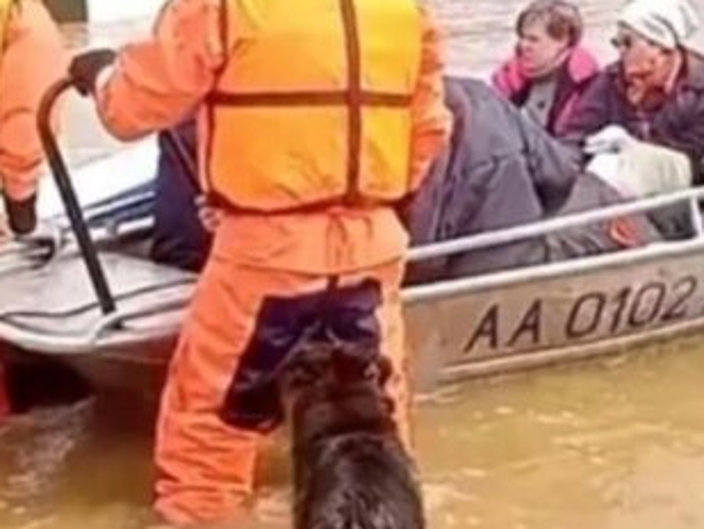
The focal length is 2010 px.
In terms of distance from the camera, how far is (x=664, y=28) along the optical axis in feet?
21.7

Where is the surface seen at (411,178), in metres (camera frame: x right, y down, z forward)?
(0.14, -0.20, 4.66)

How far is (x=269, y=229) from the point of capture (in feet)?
14.6

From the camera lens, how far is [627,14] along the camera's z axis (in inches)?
262

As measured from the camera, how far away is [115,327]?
4976mm

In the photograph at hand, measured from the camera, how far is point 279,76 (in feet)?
14.4

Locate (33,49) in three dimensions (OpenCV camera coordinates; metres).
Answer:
(-0.85, -0.57, 5.28)

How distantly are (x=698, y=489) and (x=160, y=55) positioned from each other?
1821mm

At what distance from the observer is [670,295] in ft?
20.3

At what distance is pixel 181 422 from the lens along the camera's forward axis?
4769 millimetres

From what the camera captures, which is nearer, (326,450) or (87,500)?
(326,450)

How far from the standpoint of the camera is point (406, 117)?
14.9 feet

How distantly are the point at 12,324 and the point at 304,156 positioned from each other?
108 centimetres

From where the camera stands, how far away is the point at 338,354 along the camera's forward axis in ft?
14.2

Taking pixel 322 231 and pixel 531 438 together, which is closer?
pixel 322 231

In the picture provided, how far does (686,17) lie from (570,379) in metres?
1.39

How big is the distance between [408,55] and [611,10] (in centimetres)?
1932

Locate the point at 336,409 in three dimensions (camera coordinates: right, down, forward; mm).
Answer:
(-33, 300, 4164)

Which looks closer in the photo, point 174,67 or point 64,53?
point 174,67

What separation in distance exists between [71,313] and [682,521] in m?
1.66

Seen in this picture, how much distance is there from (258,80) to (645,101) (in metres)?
2.71
